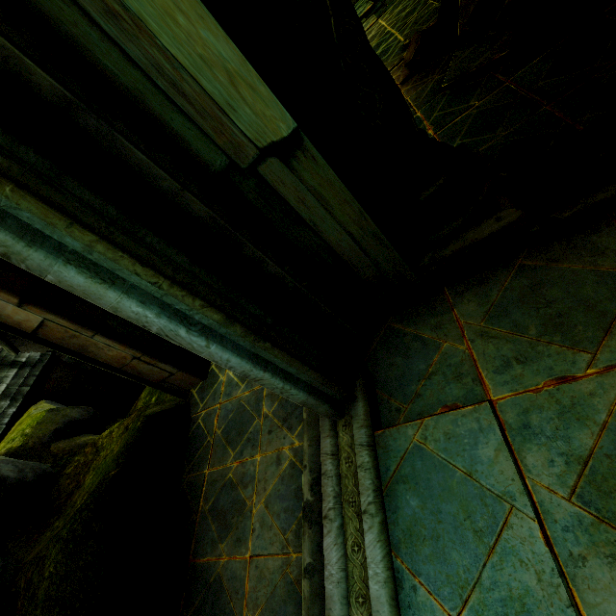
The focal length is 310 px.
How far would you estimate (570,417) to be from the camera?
1650 millimetres

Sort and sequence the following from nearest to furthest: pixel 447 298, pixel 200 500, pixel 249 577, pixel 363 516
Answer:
pixel 363 516
pixel 447 298
pixel 249 577
pixel 200 500

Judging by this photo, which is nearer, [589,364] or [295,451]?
[589,364]

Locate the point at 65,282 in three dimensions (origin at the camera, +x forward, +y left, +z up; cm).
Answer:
(135, 106, 11)

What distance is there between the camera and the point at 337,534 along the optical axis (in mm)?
2049

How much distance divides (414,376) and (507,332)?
0.71 meters

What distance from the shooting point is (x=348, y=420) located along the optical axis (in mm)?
2475

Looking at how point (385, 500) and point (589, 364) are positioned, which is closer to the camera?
point (589, 364)

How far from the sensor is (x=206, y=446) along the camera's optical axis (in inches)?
177

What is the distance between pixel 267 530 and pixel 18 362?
42.1 ft

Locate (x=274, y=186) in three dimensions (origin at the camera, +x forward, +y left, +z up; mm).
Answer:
(1892, 204, 748)

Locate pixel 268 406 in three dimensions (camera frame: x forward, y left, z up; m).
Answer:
(4.06, 0.53, -1.30)

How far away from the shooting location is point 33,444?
6.69 meters

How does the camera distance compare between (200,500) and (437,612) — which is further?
(200,500)

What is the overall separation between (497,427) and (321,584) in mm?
1662

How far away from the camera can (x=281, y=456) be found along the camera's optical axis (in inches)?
136

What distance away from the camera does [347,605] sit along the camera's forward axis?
1.81 meters

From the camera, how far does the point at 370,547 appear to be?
188 cm

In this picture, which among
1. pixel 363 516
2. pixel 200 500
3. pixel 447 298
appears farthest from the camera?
pixel 200 500

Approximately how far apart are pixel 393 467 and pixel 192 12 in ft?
8.79

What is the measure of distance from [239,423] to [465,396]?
10.3 ft

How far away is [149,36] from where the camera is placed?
4.49 feet

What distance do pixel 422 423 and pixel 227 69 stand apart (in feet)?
7.66
